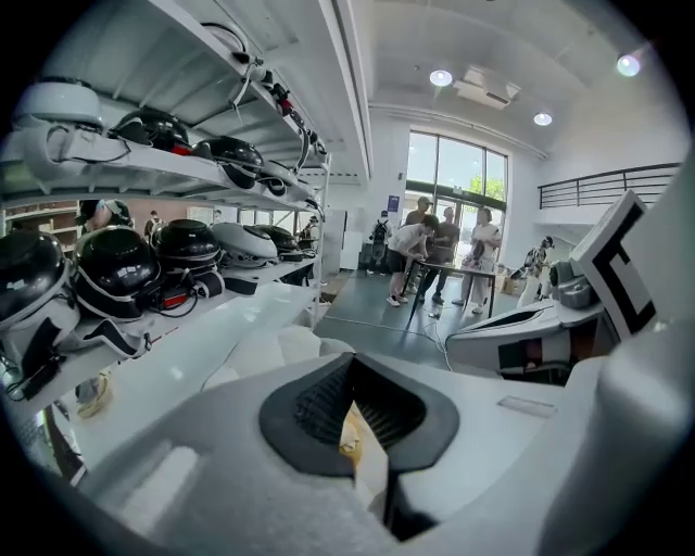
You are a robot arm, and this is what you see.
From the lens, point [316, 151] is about 3.3 feet away.
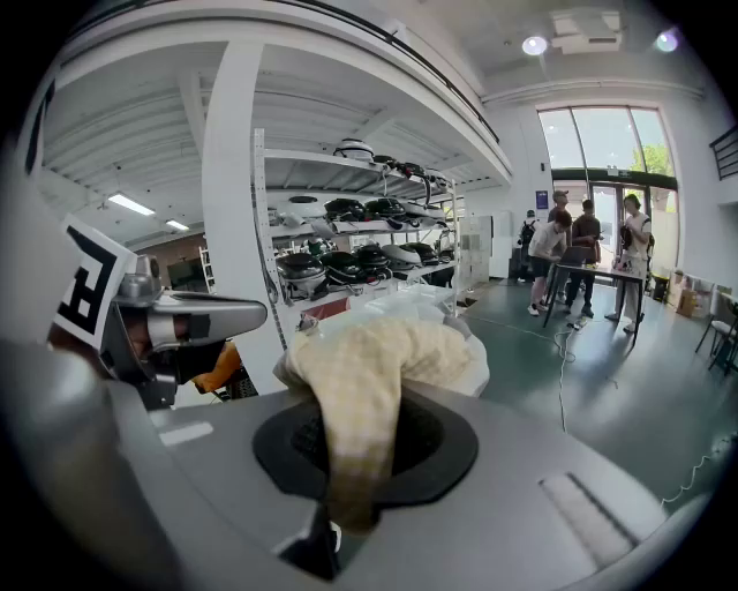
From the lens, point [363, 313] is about 5.6 feet away.
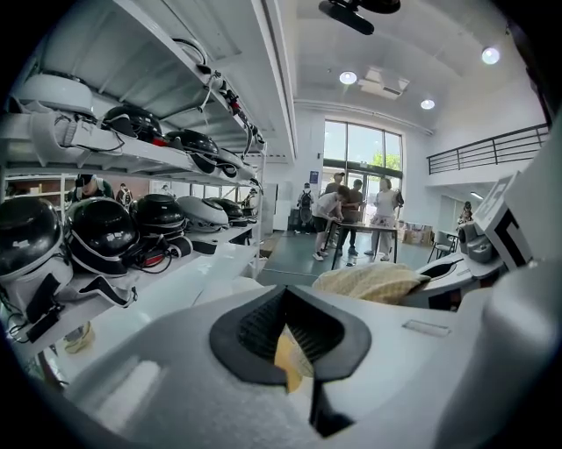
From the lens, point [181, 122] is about 2.4 feet away.
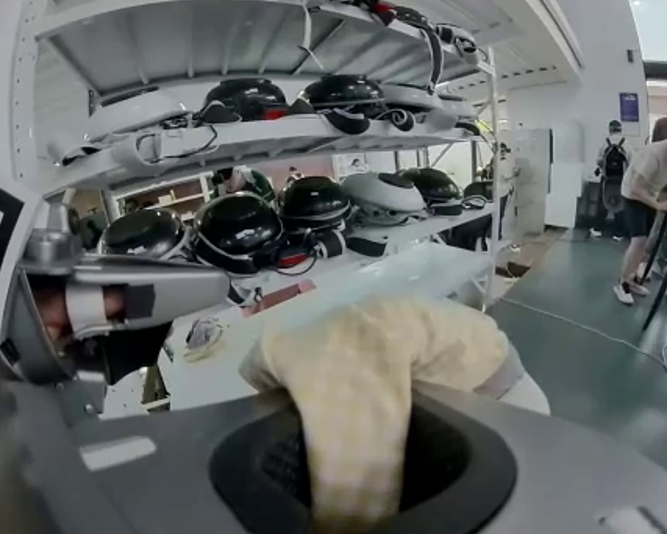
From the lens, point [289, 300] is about 4.5 feet away.
